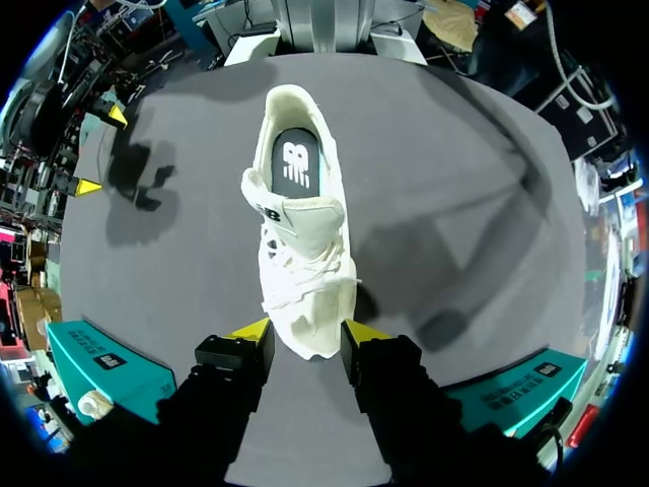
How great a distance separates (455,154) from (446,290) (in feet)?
0.70

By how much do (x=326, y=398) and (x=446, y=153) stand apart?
405 mm

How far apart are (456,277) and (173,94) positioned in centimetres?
66.3

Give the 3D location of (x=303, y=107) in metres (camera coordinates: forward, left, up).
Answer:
(0.184, 0.013, 0.136)

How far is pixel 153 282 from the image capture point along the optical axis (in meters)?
0.27

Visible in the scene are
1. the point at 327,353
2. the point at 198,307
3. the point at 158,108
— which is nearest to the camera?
the point at 327,353

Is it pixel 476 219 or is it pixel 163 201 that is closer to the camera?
pixel 476 219

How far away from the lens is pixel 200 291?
267 millimetres

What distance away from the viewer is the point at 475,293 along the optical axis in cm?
24.6

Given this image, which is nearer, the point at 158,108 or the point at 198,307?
the point at 198,307

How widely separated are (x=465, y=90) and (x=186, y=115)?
586mm

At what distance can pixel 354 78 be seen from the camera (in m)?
0.30

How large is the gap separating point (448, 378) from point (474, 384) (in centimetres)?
6.5

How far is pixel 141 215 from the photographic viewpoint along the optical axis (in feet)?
0.95

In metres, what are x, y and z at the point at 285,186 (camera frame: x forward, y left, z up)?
(0.243, 0.037, 0.066)

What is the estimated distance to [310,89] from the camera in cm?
30.0

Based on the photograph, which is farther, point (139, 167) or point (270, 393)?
point (139, 167)

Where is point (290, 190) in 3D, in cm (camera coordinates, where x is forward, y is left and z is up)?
(24.3, 3.1, 6.1)

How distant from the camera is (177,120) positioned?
31.1 centimetres

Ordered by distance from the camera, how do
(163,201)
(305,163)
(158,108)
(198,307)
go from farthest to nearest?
(158,108)
(163,201)
(198,307)
(305,163)

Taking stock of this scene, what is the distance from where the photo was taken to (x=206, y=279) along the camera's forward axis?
0.27m

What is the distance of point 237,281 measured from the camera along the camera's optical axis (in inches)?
10.50

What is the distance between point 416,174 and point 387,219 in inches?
3.33
